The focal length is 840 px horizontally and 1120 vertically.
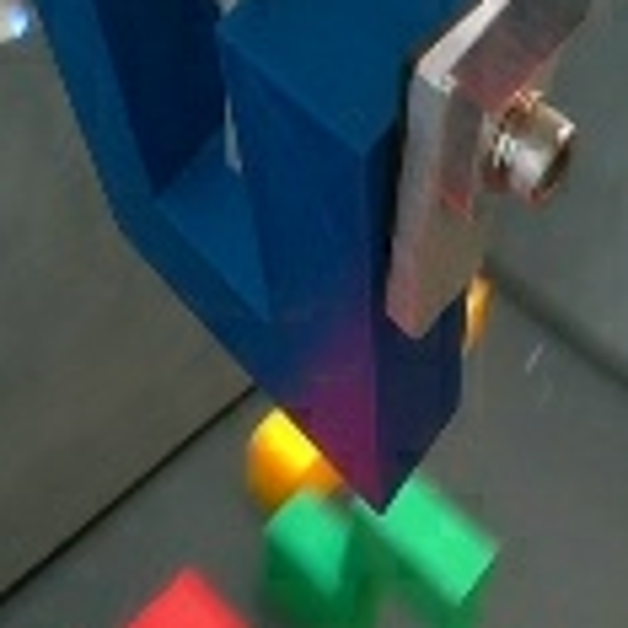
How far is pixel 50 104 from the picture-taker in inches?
18.99

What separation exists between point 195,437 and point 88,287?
0.10m

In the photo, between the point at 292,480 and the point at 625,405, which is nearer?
the point at 292,480

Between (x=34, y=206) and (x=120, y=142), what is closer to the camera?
(x=120, y=142)

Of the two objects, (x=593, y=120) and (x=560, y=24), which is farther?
(x=593, y=120)

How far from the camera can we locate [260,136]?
0.14m

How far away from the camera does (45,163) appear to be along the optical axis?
18.82 inches

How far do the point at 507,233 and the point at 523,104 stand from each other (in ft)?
1.90

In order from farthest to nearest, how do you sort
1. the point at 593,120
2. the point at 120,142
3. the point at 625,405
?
the point at 593,120, the point at 625,405, the point at 120,142

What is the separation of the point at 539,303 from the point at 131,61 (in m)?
0.53

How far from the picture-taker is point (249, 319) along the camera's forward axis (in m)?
0.19

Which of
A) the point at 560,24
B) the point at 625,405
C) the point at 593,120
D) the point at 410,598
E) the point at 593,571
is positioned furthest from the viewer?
the point at 593,120

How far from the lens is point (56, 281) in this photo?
1.564ft

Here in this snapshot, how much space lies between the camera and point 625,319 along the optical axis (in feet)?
2.06

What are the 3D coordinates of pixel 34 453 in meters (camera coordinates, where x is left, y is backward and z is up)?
(0.155, -0.460, -0.058)

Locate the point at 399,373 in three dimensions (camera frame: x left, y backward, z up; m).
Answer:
(-0.017, -0.165, -0.009)

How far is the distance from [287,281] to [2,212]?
1.126 ft

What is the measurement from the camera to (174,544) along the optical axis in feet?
1.59

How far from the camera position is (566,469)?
0.56 meters

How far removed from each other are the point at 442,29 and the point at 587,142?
579 millimetres

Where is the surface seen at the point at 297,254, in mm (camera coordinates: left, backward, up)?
(3, -150, 8)

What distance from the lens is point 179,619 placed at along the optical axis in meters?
0.39

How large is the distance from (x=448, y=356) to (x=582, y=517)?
0.39 metres
